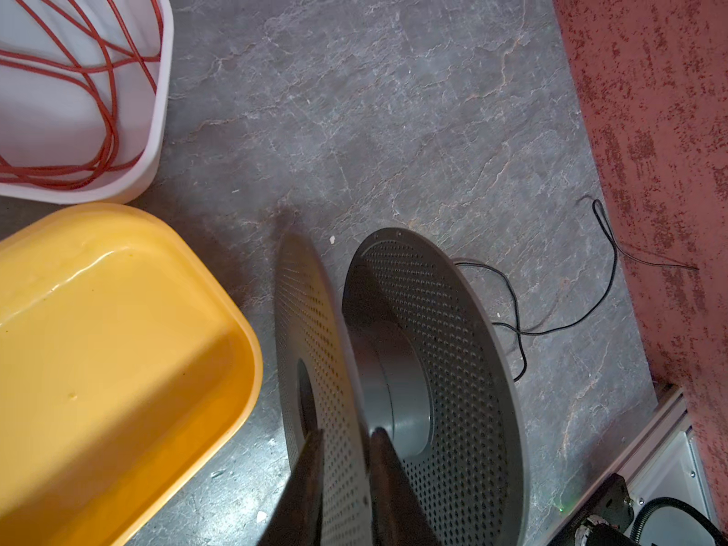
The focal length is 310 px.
Question: Measure the straight-line distance from the white tub at pixel (159, 93) to the spot at (29, 107). Answer in millimeters. Tell me briefly.
Answer: Approximately 111 millimeters.

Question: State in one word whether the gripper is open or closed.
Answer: Open

Question: quick q: the white tub at pixel (159, 93) under 100 millimeters from the cam?
Answer: No.

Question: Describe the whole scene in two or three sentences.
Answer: A large dark grey spool with perforated flanges stands on a grey, marble-patterned surface, with a thin black wire beside it. To the left are an empty yellow-orange tub and a white container holding red cord. A mottled red surface runs along the right side, with some metal framing and black parts in the lower right corner.

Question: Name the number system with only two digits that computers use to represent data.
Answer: Binary

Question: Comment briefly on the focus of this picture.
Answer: Mostly sharp, with the closest parts blurry

